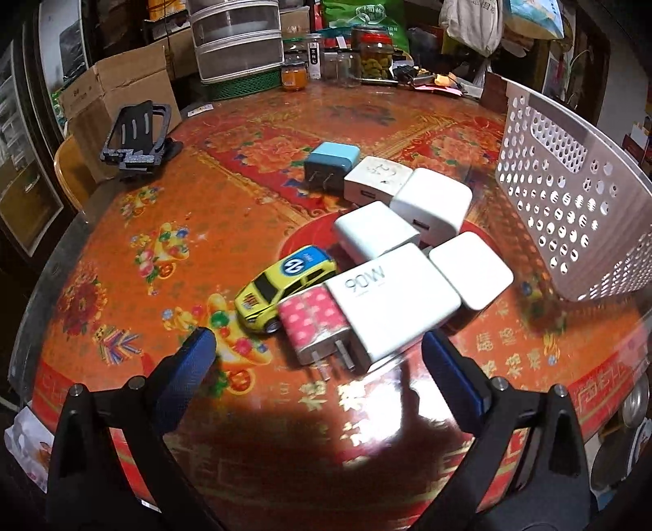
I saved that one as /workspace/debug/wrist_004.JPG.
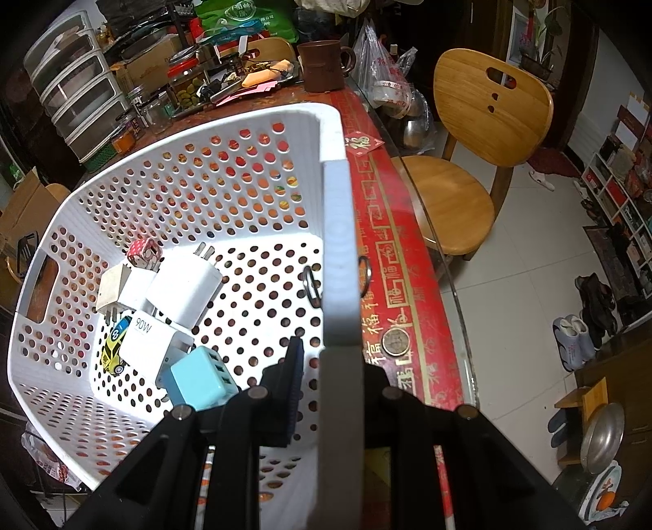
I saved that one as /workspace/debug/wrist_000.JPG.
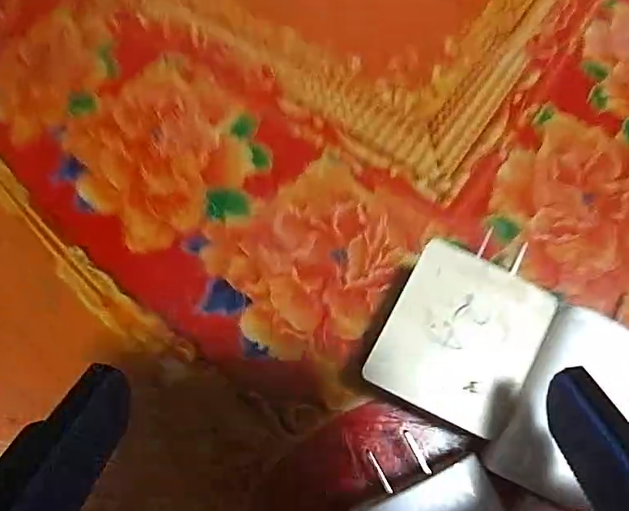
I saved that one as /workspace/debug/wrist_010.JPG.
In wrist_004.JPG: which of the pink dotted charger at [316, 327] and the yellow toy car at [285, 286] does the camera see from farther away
The yellow toy car
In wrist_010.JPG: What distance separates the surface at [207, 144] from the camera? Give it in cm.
22.8 centimeters
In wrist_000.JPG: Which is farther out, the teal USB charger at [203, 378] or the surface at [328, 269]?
The teal USB charger at [203, 378]
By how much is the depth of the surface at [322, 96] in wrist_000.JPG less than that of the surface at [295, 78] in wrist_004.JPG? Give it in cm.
7.7 centimeters
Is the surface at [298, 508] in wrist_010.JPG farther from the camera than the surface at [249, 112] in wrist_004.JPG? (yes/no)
No
